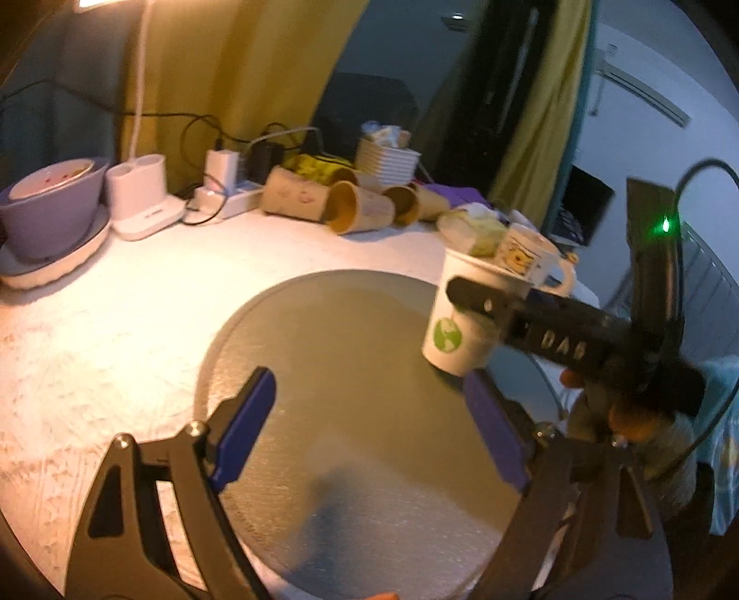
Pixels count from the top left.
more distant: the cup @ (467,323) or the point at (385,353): the point at (385,353)
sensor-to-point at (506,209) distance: 105.1 cm
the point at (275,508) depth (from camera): 10.9 cm
